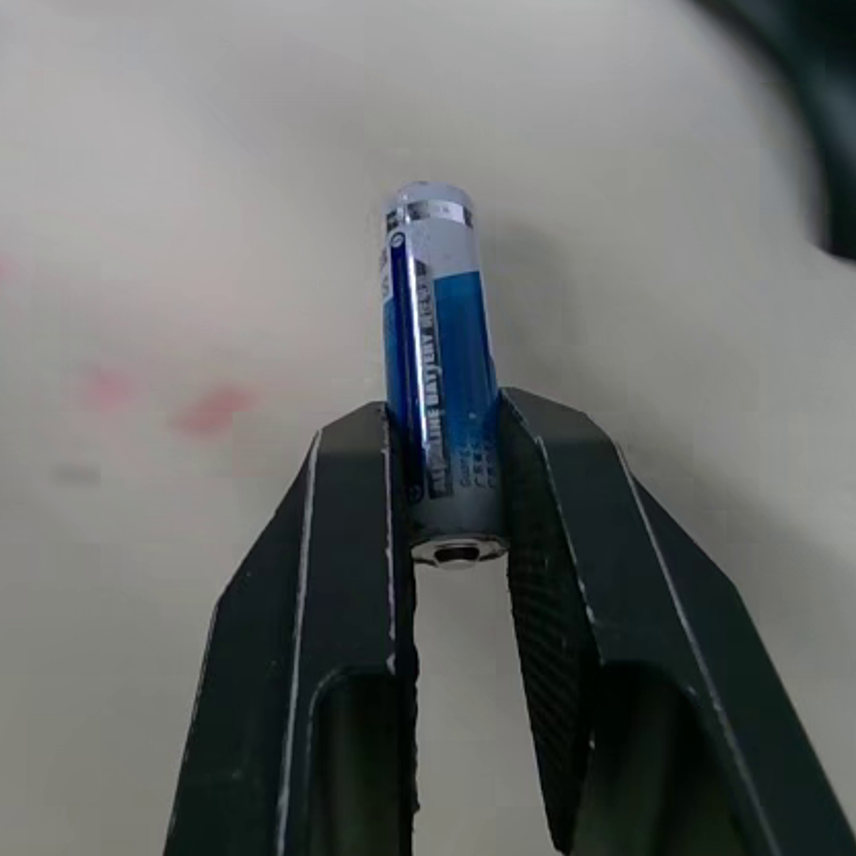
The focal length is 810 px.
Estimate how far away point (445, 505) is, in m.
0.086
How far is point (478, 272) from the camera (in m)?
0.108
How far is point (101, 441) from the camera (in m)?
0.133
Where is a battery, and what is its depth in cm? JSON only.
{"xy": [435, 317], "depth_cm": 10.1}
